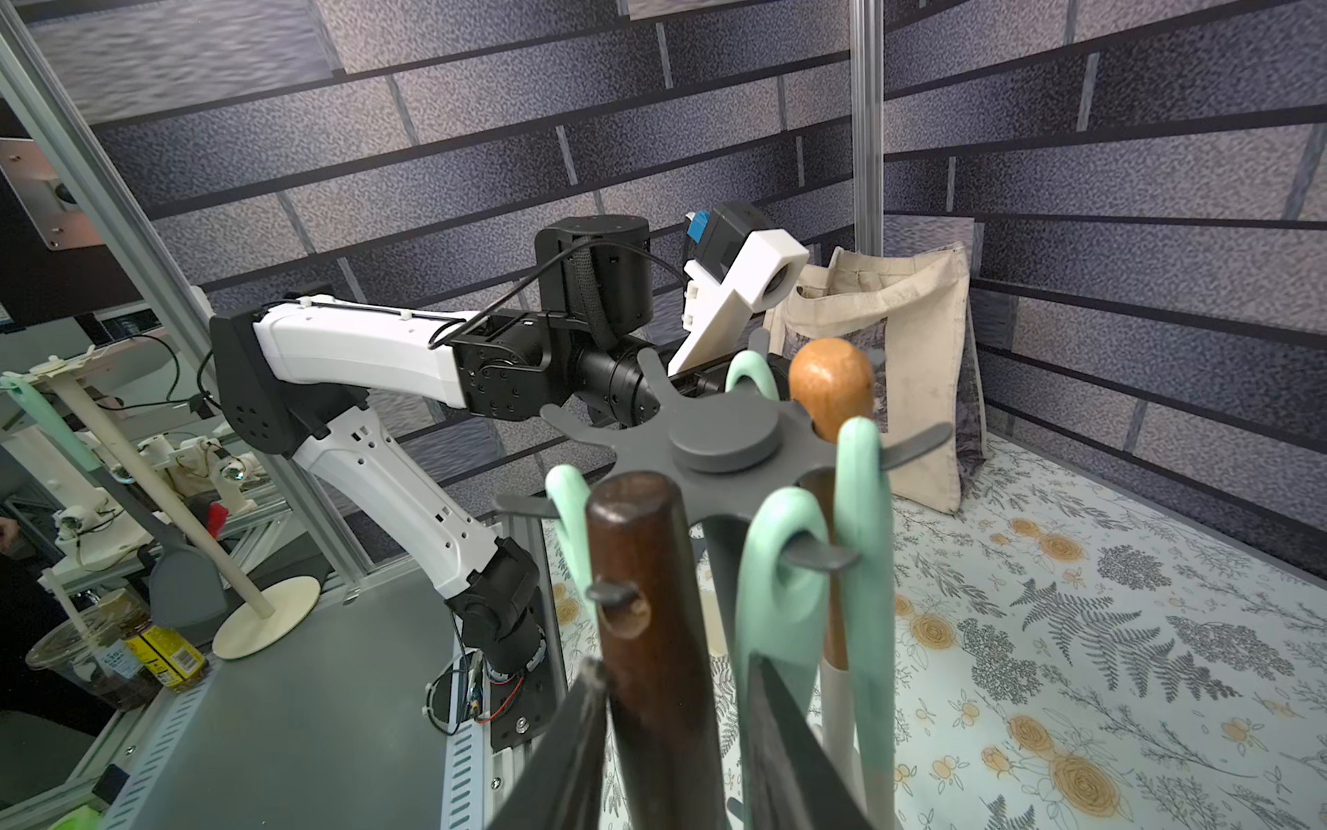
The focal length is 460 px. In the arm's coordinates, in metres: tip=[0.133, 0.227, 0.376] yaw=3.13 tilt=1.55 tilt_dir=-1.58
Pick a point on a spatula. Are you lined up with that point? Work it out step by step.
Spatula: pixel (640, 575)
Spot straight below the gripper: (672, 683)
Error right in the image ≈ 0.000 m
Error up in the image ≈ -0.002 m
Image right, in the arm's axes = (cos(yaw), sin(yaw)) = (cos(3.13), sin(3.13)) = (-1.000, 0.012)
Image up, in the arm's axes = (-sin(yaw), cos(yaw)) = (-0.012, -1.000)
Move = error right · image right + error up · image up = 0.000 · (-1.000, 0.012) + (-0.002) · (-0.012, -1.000) = (0.000, 0.002) m
New position = tip + move = (0.133, 0.227) + (0.000, 0.002) = (0.133, 0.229) m
Length of the move = √(0.000² + 0.002²) = 0.002 m
Lined up (within 0.02 m)? 0.002 < 0.02, so yes
